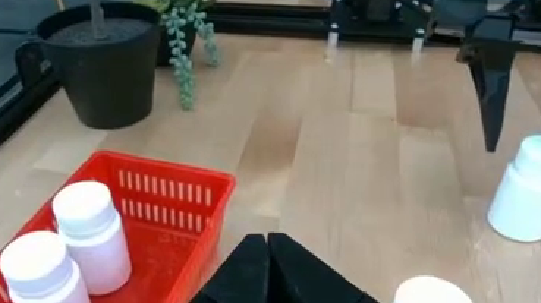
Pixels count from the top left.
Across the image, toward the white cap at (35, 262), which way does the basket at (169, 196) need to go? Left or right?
Left

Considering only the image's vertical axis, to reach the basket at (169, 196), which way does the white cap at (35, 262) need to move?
Up

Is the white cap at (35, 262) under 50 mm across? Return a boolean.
True

